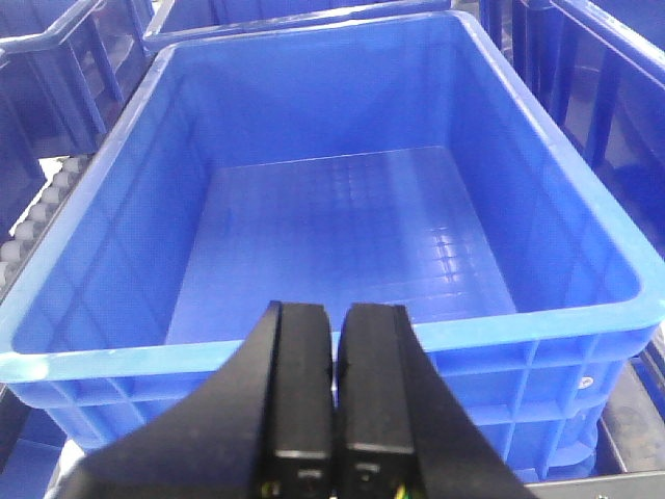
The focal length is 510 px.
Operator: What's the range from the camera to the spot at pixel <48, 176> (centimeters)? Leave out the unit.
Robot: 70.5
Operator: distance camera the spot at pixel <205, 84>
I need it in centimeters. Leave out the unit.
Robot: 57.9
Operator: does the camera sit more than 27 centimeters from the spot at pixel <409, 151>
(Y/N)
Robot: Y.
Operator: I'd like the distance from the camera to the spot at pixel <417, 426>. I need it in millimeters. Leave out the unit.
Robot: 81
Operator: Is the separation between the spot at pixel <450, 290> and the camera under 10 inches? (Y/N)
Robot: N.
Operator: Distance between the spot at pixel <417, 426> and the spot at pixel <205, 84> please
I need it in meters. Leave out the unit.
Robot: 0.553
